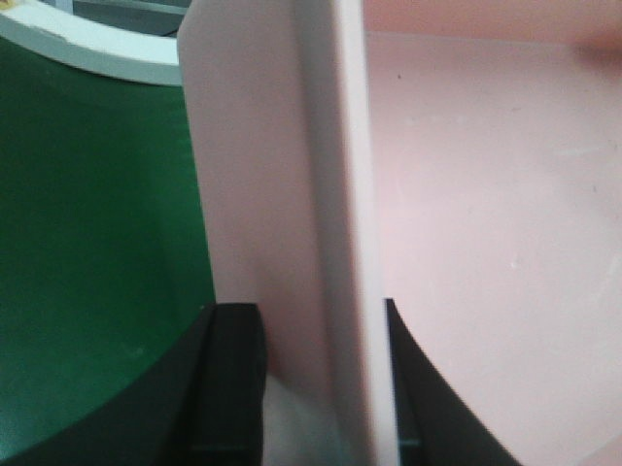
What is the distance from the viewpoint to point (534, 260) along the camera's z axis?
240 mm

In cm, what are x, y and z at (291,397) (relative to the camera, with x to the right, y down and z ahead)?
(-0.2, 3.9, 10.0)

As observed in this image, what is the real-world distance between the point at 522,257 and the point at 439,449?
19.5 cm

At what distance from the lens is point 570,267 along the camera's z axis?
0.252 m

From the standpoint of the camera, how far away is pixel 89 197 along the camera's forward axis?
41.1 cm

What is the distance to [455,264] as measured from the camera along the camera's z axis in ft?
0.711

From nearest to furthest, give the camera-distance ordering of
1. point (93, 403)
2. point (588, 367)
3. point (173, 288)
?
1. point (588, 367)
2. point (93, 403)
3. point (173, 288)

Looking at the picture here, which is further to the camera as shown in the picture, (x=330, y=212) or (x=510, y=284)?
(x=510, y=284)

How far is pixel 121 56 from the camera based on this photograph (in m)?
0.466

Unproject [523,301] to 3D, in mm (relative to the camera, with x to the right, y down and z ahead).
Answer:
(109, 44, 235)

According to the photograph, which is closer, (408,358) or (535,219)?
(408,358)

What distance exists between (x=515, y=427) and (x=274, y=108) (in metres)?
0.203

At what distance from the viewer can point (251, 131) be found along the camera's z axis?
0.108 meters

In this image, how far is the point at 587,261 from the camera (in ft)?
0.853

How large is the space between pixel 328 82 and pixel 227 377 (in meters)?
0.054

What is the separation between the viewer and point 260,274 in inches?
4.35

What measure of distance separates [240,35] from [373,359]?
0.072m

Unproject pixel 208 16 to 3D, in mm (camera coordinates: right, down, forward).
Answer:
(-23, -48, 120)

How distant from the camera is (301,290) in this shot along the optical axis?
92 mm

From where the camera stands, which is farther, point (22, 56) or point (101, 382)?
point (22, 56)

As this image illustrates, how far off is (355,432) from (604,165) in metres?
0.268

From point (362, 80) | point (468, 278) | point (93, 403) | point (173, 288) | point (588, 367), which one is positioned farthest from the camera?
point (173, 288)

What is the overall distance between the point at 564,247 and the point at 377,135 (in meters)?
0.128
